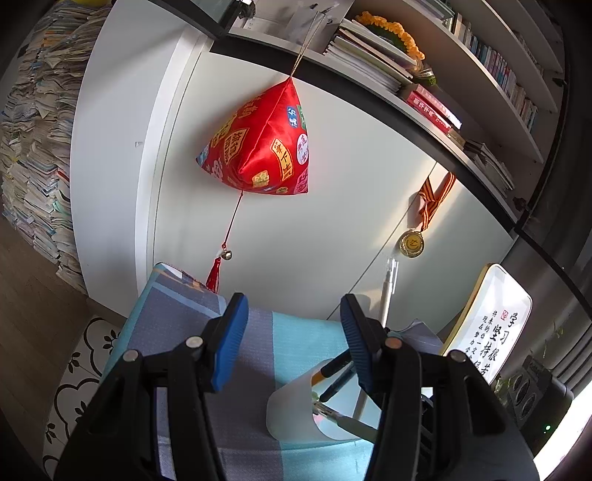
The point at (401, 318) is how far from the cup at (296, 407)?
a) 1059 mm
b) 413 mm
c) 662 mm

c

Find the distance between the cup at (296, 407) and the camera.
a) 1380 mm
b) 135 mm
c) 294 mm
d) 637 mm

b

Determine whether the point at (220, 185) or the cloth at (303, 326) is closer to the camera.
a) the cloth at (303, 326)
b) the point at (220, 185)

a

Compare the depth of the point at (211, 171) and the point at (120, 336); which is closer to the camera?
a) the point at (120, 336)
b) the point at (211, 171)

a

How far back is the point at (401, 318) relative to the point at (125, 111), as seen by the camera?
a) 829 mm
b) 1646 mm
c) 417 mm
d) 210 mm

c

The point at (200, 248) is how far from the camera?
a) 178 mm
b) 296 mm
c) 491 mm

c

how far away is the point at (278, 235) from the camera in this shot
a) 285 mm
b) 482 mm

b

